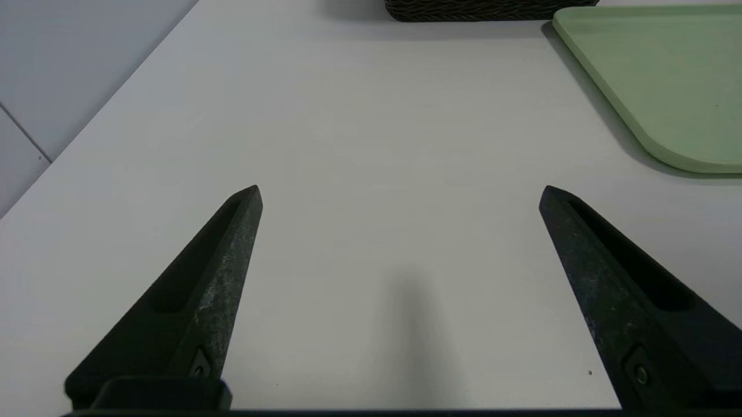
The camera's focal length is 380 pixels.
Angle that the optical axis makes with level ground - 49°
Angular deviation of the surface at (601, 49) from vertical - 90°
